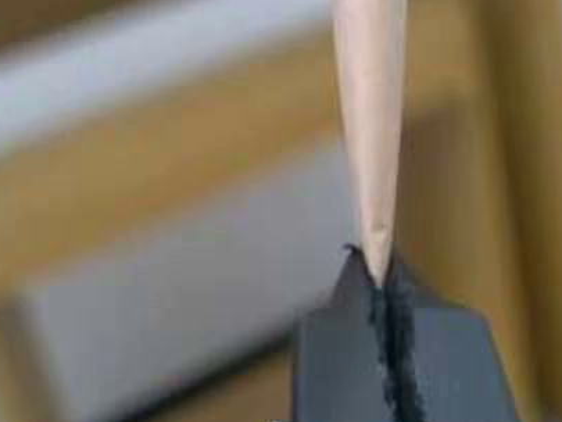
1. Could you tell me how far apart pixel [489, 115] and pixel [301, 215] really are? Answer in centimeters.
63.5cm
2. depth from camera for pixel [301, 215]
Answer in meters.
1.366m
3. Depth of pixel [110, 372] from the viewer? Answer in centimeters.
128.0cm
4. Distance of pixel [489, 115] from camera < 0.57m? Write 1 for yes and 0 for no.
0
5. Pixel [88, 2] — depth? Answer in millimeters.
896mm
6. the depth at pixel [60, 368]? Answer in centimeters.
125.2cm
